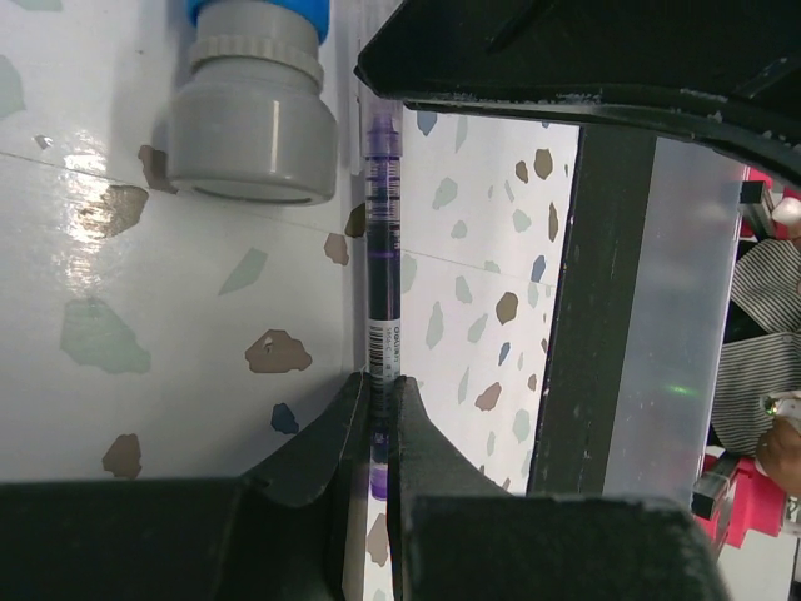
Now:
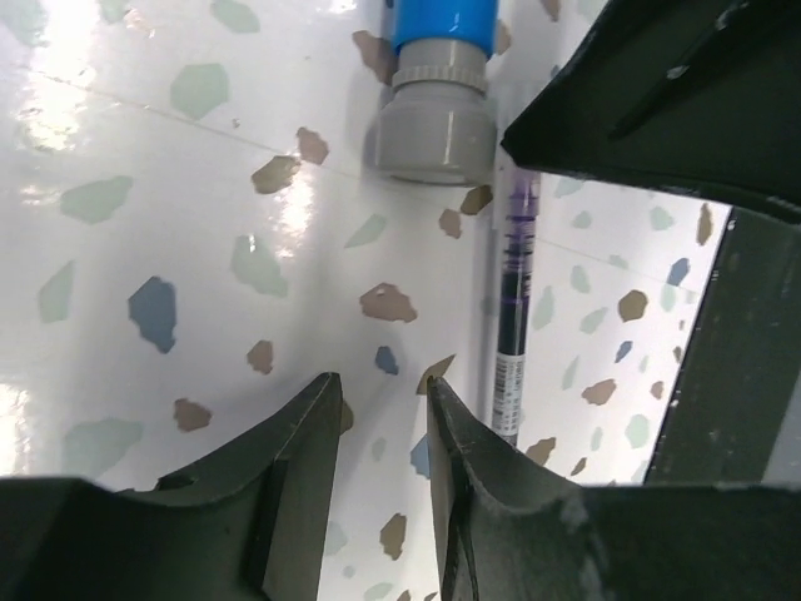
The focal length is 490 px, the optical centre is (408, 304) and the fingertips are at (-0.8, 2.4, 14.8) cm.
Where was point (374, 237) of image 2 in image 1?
[255, 276]
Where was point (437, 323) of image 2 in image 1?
[333, 364]
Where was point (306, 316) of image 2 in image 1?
[179, 390]
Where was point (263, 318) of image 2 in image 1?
[120, 406]
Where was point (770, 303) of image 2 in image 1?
[604, 286]
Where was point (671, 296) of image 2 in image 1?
[535, 292]
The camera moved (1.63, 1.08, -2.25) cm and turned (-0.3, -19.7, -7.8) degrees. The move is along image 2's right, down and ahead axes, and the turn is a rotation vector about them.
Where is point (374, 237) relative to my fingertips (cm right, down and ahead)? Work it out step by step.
Match in image 1: (255, 276)
Lens distortion: small
Without the rotation = (255, 276) rotated by (0.3, 19.7, 7.8) degrees = (433, 266)
Parallax in x = 433 - 374 = 59 px
Pixels from centre = 433 - 408 = 25 px
Depth = (focal length * move right - pixels from centre * move ahead) / parallax = (490 * 1.63 - 25 * (-2.25)) / 59 = (798.7 - (-56.25)) / 59 = 854.95 / 59 = 14.5 cm
Right of the camera = (x - centre x) * depth / focal length = (374 - 408) * 14.5 / 490 = -1.0 cm
Down from the camera = (y - centre y) * depth / focal length = (237 - 304) * 14.5 / 490 = -2.0 cm
From the fingertips = (right, down, depth) - fingertips = (-1.0, -2.0, 14.5) - (-0.8, 2.4, 14.8) = (-0.2, -4.4, -0.3) cm
Would the fingertips close on that exact spot? no
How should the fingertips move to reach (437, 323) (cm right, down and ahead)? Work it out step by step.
Match in image 1: (333, 364)
Lens distortion: small
Without the rotation = (333, 364) rotated by (0.3, 19.7, 7.8) degrees = (495, 362)
Parallax in x = 495 - 437 = 58 px
Pixels from centre = 495 - 408 = 87 px
Depth = (focal length * move right - pixels from centre * move ahead) / parallax = (490 * 1.63 - 87 * (-2.25)) / 58 = (798.7 - (-195.75)) / 58 = 994.45 / 58 = 17.1 cm
Right of the camera = (x - centre x) * depth / focal length = (437 - 408) * 17.1 / 490 = 1.0 cm
Down from the camera = (y - centre y) * depth / focal length = (323 - 304) * 17.1 / 490 = 0.7 cm
From the fingertips = (right, down, depth) - fingertips = (1.0, 0.7, 17.1) - (-0.8, 2.4, 14.8) = (1.8, -1.7, 2.3) cm
Would the fingertips close on that exact spot? no
